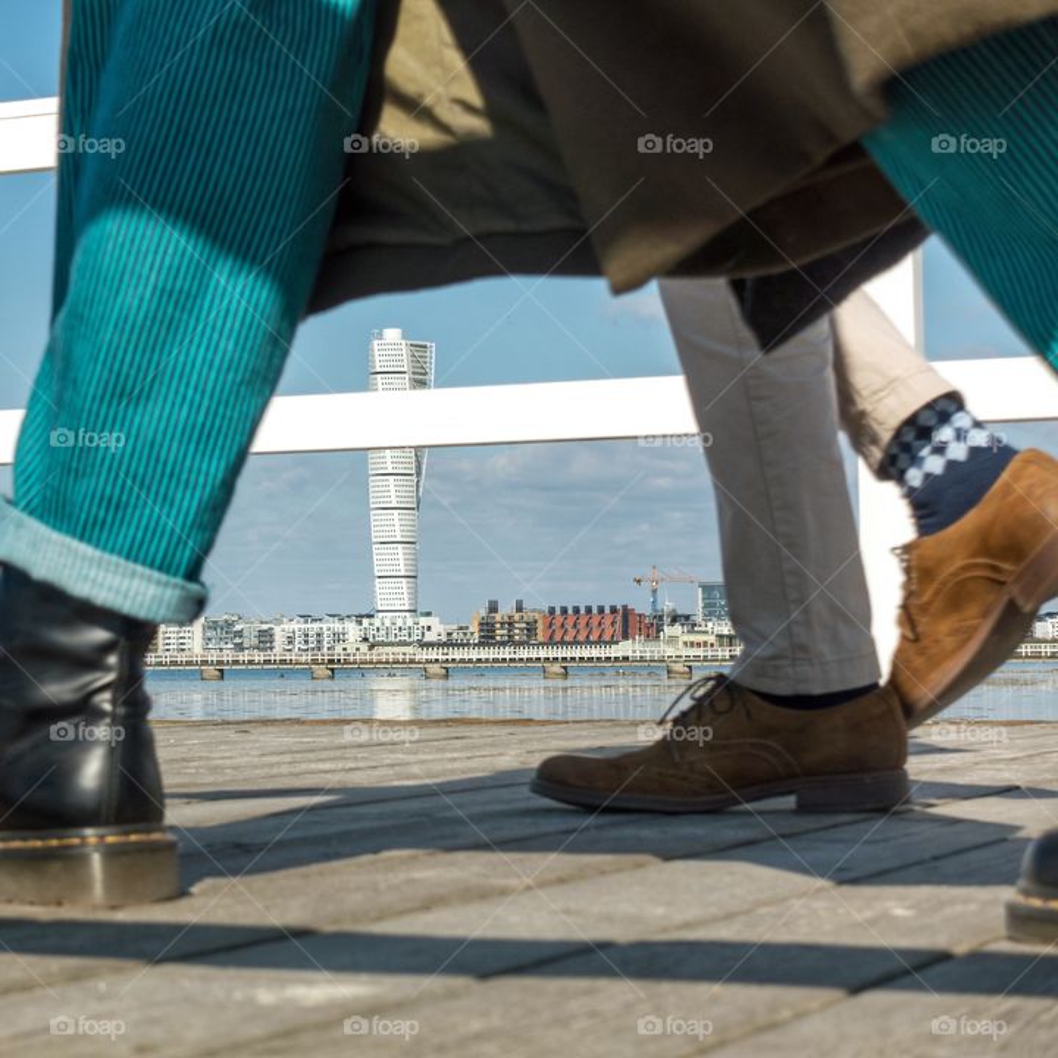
Input: Which one is closer up, the patterned sock or the black leather boot at (0,772)? Tell me briefly.
Output: The black leather boot.
Input: What's the camera depth reading for pixel (78,557)? Roughly is fine. Tell me briefly.
Output: About 1.4 metres.
Input: Of pixel (197,266) and the brown suede shoe at (748,758), which one is farther from the camera? Answer in a sentence.
Output: The brown suede shoe at (748,758) is deeper.
Input: Range to the khaki trousers? Roughly is fine. Answer in a sentence.
Output: Its depth is about 1.9 metres.
Input: Give me the direct distance from the brown suede shoe at (748,758) to the black leather boot at (0,772). Roughly is fine. Tell me briefly.
Output: Straight line: 0.7 metres.
Input: Say the depth of pixel (209,244). Roughly is fine. Tell me briefly.
Output: 1.5 metres, roughly.
